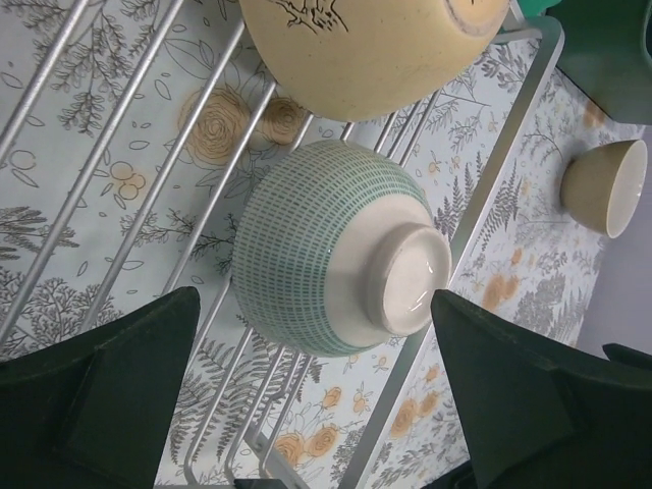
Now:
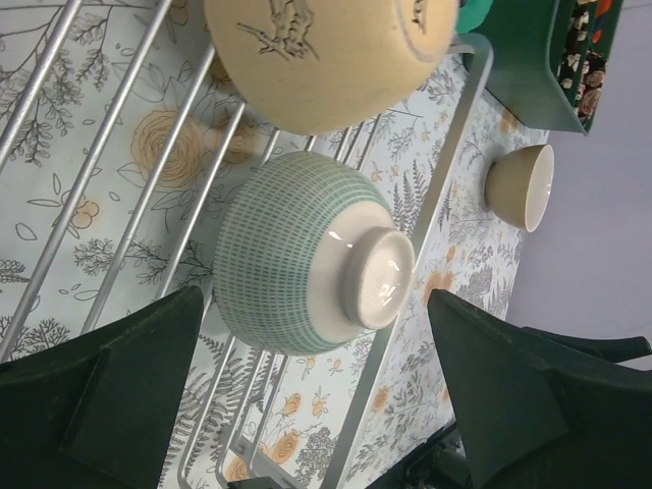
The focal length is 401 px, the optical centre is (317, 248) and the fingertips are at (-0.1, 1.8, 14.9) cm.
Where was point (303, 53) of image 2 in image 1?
[331, 24]
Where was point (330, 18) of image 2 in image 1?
out of view
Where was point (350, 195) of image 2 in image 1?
[382, 186]
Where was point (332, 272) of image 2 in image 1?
[353, 268]
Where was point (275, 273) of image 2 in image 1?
[292, 264]
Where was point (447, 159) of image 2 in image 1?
[503, 150]
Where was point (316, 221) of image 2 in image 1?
[339, 211]
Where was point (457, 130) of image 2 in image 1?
[518, 118]
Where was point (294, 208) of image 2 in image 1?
[318, 196]
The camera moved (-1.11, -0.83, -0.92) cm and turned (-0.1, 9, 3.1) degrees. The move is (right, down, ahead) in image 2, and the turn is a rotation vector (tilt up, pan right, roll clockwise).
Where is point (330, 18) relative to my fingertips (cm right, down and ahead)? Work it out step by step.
Match in image 1: out of view, so can't triangulate
Depth by eye ≈ 13.6 cm
Right of the camera = (x - centre x) × depth / focal length = (330 - 317) × 13.6 / 401 = 0.4 cm
Down from the camera = (y - centre y) × depth / focal length = (18 - 248) × 13.6 / 401 = -7.8 cm
Offset = (right, down, depth) - fingertips = (0.4, -7.8, 13.6) - (-0.1, 1.8, 14.9) = (0.5, -9.6, -1.3) cm
Between the fingers? no
